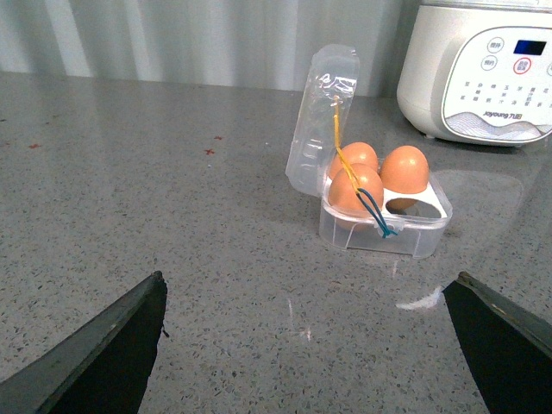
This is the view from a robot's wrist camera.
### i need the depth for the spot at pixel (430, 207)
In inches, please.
11.4 in.

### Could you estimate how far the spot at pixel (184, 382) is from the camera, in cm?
17.7 cm.

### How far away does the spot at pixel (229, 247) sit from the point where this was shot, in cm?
27.1 cm.

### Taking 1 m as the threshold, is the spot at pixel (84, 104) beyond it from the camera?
No.

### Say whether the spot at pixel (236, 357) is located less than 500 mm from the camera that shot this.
Yes.

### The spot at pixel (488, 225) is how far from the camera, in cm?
31.9 cm.

